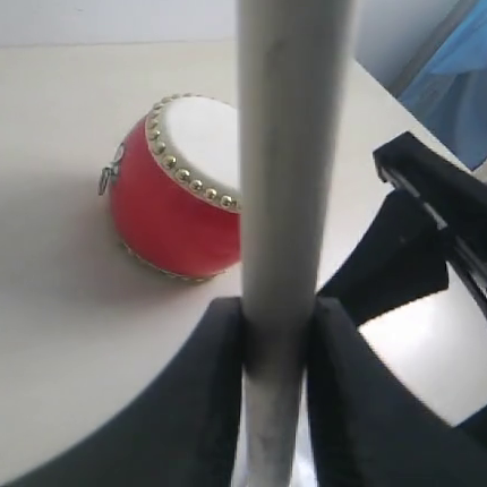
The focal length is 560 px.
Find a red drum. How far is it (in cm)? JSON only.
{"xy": [170, 180], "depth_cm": 38.4}
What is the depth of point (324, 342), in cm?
9.6
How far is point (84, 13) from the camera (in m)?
0.577
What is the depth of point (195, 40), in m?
0.747
